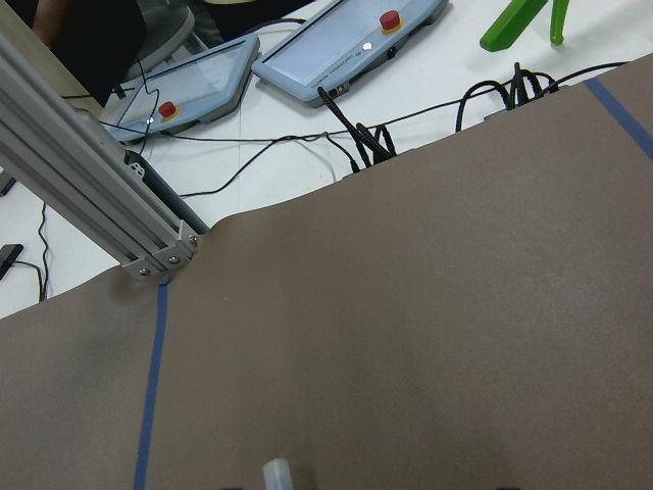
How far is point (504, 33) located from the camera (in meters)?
0.532

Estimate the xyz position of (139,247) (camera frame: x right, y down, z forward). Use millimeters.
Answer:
(-169, 4, 424)

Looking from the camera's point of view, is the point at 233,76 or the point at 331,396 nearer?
the point at 331,396

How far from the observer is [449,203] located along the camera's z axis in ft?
1.181

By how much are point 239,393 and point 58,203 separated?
0.211 m

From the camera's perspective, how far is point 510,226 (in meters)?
0.326

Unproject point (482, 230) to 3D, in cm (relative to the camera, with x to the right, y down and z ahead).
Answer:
(11.0, -0.9, 33.4)

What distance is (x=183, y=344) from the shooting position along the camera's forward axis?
1.262 ft

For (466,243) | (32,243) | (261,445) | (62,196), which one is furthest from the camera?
(32,243)

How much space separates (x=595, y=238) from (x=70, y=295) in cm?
48.0

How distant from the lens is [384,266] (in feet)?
1.144

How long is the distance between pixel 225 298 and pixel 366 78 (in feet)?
1.475

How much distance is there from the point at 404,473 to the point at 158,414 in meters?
0.192

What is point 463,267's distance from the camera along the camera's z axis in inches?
12.65

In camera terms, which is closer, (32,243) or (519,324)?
(519,324)

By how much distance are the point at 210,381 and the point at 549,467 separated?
23.0cm

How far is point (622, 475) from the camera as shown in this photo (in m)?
0.220

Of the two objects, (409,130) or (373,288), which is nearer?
(373,288)

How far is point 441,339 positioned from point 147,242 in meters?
0.271

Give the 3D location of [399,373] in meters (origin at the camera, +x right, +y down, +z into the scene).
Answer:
(0.046, 0.081, 0.295)

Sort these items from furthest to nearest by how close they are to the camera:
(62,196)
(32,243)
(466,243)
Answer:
(32,243), (62,196), (466,243)

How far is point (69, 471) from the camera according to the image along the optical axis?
35.4 centimetres

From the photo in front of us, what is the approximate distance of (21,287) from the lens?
2.467 feet
